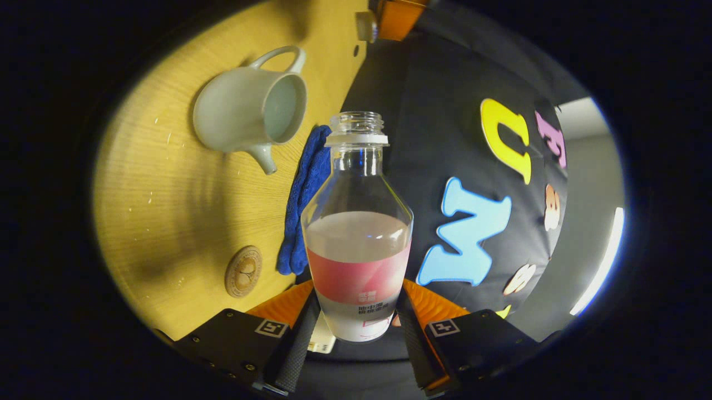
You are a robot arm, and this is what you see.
point (403, 78) camera range: 432 millimeters
sensor-to-point (334, 106) distance: 396 millimeters
point (467, 104) depth value: 410 millimeters
depth of point (468, 117): 416 millimeters
point (403, 78)–point (334, 106) distance: 286 millimeters
point (297, 194) z-depth: 325 millimeters
camera-to-point (234, 166) distance: 164 millimeters
